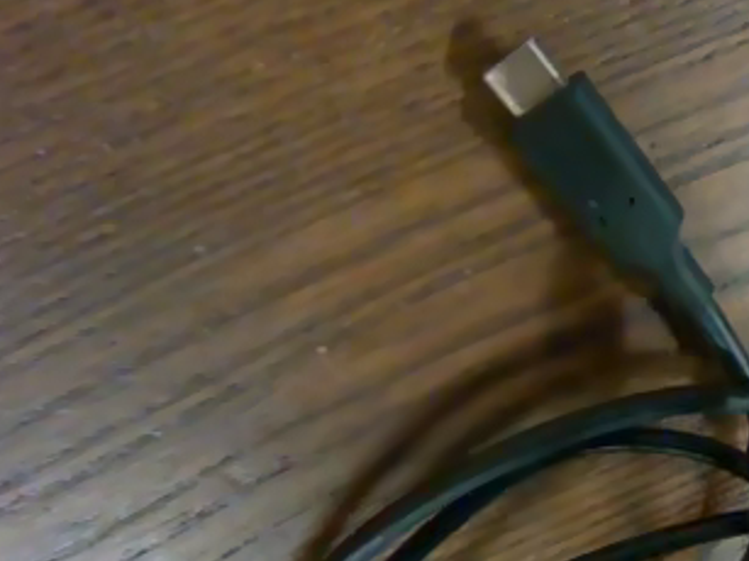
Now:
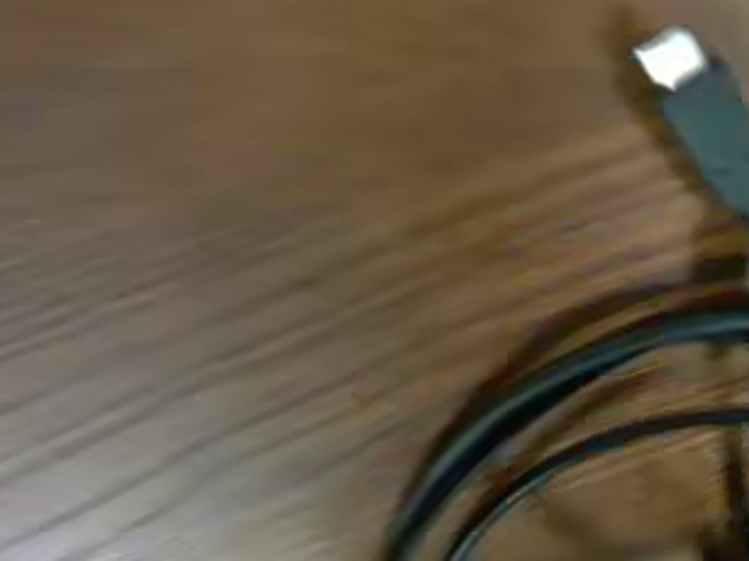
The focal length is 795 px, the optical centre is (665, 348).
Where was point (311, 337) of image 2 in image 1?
[101, 459]
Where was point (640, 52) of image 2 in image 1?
[489, 76]
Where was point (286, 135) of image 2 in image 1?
[18, 212]
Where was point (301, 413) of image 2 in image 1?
[105, 549]
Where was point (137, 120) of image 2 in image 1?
out of view
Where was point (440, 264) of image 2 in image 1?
[259, 353]
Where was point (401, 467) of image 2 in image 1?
out of view
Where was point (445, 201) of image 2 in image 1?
[253, 275]
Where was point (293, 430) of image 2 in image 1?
out of view
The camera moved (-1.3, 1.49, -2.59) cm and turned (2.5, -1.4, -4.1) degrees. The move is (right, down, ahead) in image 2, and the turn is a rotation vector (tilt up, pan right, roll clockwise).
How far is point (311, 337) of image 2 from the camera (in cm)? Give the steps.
Match in image 1: (101, 459)
Lens distortion: too large to triangulate
Depth by eye ≈ 12.5 cm
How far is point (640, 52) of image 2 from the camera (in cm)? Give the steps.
Match in image 1: (489, 76)
Lens distortion: small
Corrected for the turn = (489, 76) rotated by (-2.5, 1.4, 4.1) degrees = (530, 104)
Shift in x = 530 − 640 = -110 px
Pixels from centre = 530 − 665 = -135 px
Depth = (focal length × move right − pixels from centre × move ahead) / shift = (795 × (-1.3) − (-135) × (-2.59)) / (-110) = (-1033.5 − 349.65) / (-110) = -1383.15 / (-110) = 12.6 cm
